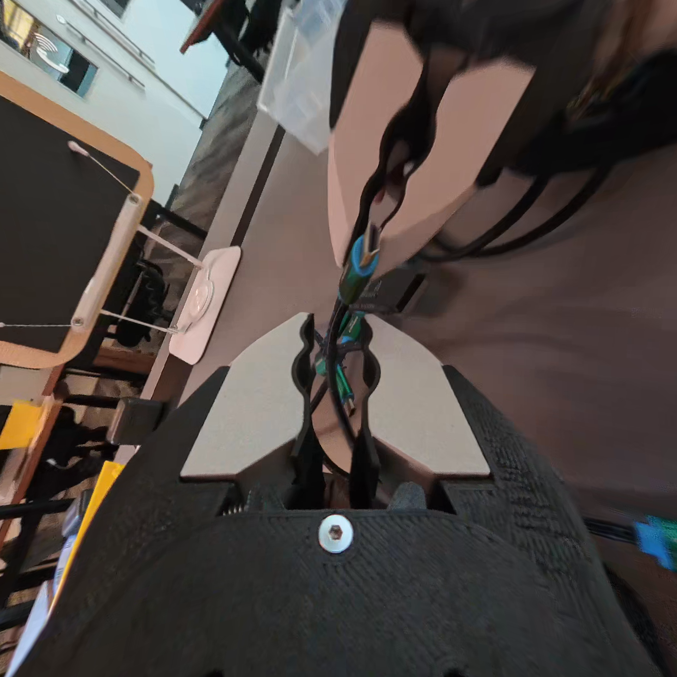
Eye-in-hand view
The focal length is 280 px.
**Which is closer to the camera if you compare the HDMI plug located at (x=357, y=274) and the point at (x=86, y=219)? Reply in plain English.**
The HDMI plug located at (x=357, y=274) is closest.

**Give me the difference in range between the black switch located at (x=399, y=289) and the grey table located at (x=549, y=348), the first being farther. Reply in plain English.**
By about 0.042 metres.

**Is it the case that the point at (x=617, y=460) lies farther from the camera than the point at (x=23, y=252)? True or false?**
False.

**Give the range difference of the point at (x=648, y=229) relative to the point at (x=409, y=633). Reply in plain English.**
Close to 0.126 metres.

